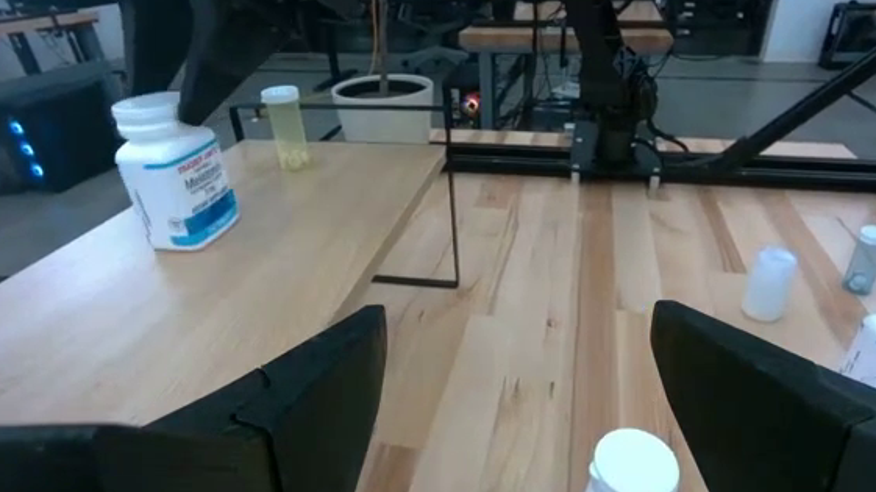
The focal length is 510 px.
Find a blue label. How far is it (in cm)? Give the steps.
Position in the image: (205, 224)
Edges: (173, 244), (236, 203)
Span in pixels = sqrt((236 - 173)^2 + (244 - 203)^2) = 75 px
Real span ≈ 4.5 cm
Distance = focal length * real span / span in pixels = 510 * 4.5 / 75 = 30.6 cm
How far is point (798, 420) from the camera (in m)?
0.065
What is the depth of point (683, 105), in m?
3.726
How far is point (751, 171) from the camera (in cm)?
69.1
